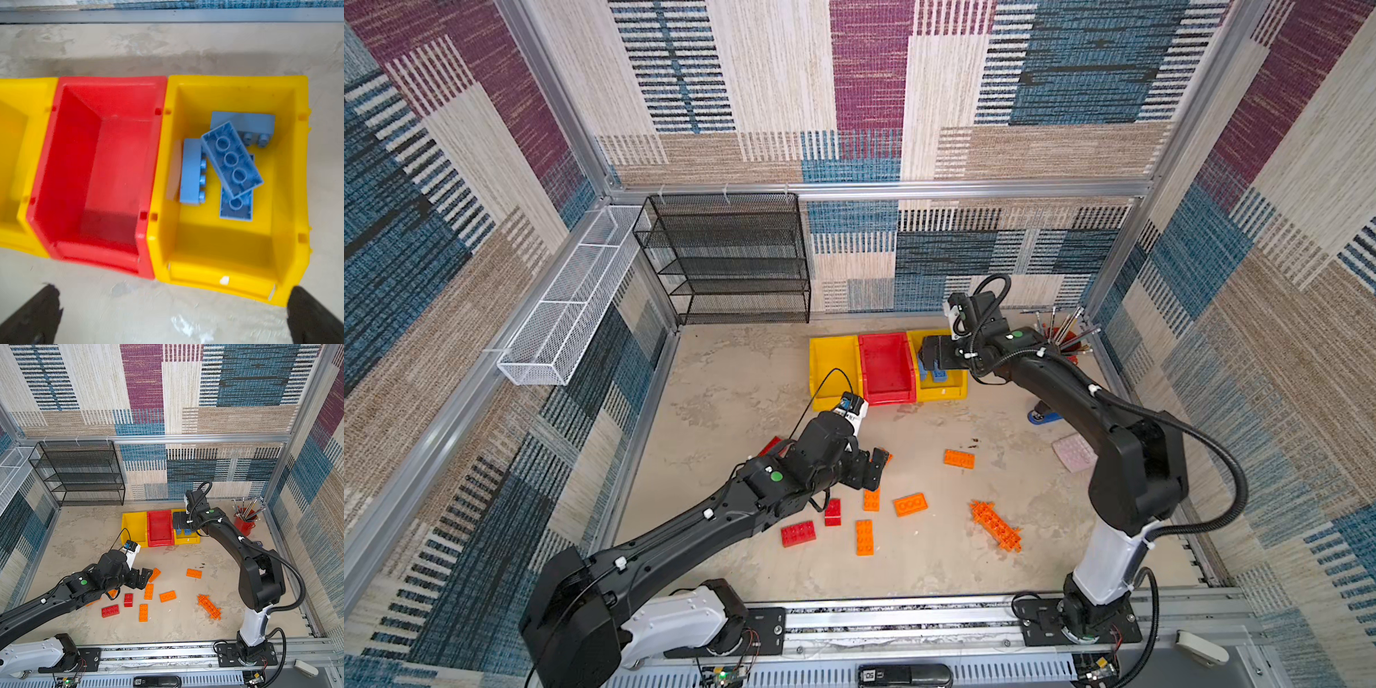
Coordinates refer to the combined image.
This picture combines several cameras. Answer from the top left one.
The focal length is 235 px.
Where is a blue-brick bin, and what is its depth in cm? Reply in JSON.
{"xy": [284, 189], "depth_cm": 20.4}
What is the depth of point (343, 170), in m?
0.243
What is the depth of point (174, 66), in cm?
31.1
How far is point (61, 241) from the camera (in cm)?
24.7
